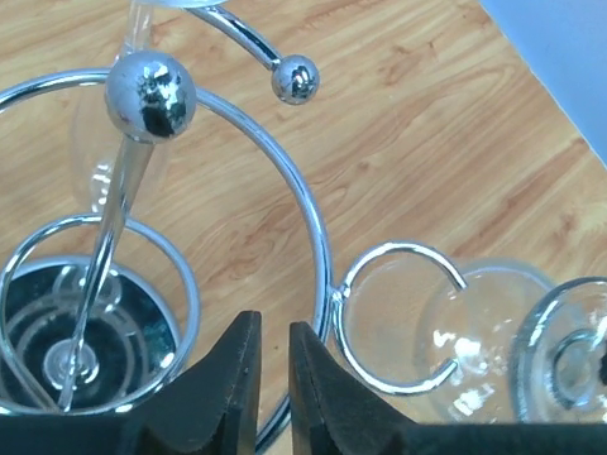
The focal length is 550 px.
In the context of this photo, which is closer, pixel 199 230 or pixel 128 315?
pixel 128 315

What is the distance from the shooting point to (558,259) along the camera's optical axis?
1.763 ft

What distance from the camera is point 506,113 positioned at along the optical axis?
0.575 meters

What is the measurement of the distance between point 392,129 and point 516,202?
0.473 feet

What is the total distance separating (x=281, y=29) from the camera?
0.494 m

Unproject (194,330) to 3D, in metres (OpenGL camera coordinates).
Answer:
(-0.074, -0.070, -0.362)

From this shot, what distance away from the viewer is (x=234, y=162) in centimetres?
43.2

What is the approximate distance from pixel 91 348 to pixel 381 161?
28.9 centimetres

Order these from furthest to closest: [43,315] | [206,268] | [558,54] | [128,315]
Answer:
1. [558,54]
2. [206,268]
3. [128,315]
4. [43,315]

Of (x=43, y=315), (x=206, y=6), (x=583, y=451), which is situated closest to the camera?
(x=583, y=451)

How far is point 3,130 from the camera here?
368 mm

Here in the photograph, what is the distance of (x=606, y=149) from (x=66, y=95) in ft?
1.965

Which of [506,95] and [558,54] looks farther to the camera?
[558,54]

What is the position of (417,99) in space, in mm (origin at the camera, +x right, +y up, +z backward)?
(107, 121, -533)

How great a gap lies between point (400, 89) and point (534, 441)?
1.705 feet

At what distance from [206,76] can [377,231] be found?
0.190 metres

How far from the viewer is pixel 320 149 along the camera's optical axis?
46.9 cm

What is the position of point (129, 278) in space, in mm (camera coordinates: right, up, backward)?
(-118, -35, -362)

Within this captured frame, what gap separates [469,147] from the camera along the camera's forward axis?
1.766 feet

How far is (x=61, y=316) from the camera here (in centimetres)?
32.8

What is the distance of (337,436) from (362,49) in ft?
1.633

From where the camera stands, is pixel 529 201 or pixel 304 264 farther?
pixel 529 201

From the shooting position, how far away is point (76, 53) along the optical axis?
409mm
